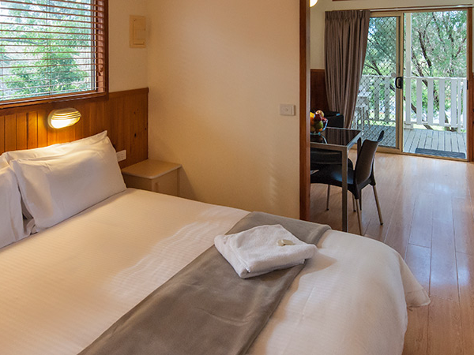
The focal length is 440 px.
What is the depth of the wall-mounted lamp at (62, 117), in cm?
288.7
